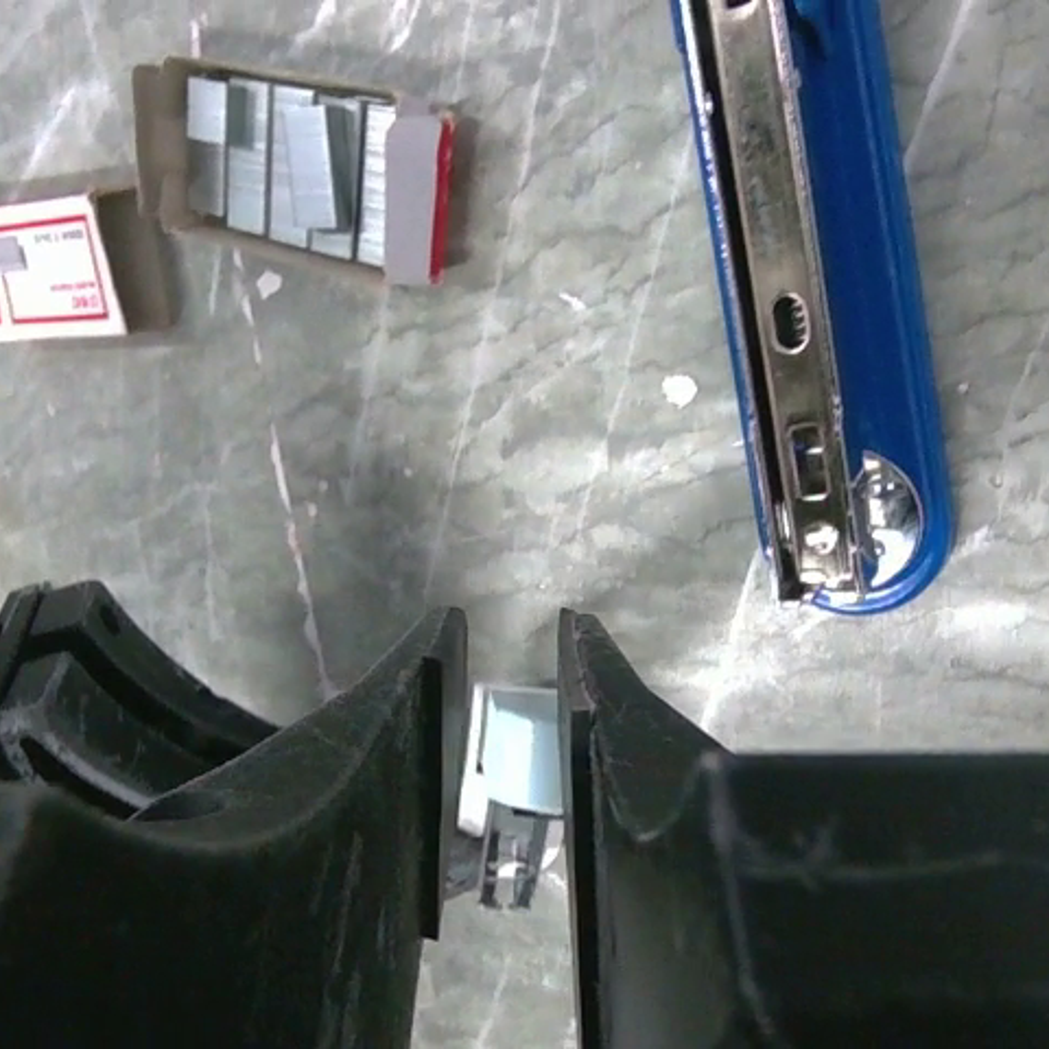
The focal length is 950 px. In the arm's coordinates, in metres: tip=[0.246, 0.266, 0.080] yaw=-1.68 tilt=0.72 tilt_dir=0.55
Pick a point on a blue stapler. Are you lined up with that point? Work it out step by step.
Blue stapler: pixel (785, 55)
Going straight down, the gripper lands at: (680, 513)
Error right in the picture ≈ 0.025 m
Error up in the picture ≈ 0.087 m
Picture right, in the arm's axes = (cos(yaw), sin(yaw)) = (cos(-1.68), sin(-1.68)) = (-0.109, -0.994)
Picture up, in the arm's axes = (-sin(yaw), cos(yaw)) = (0.994, -0.109)
Move = error right · picture right + error up · picture up = 0.025 · (-0.109, -0.994) + 0.087 · (0.994, -0.109) = (0.084, -0.034) m
New position = tip + move = (0.246, 0.266) + (0.084, -0.034) = (0.330, 0.232) m
Length of the move = √(0.084² + (-0.034)²) = 0.091 m
Lined up (within 0.02 m)? 0.091 ≥ 0.02, so no
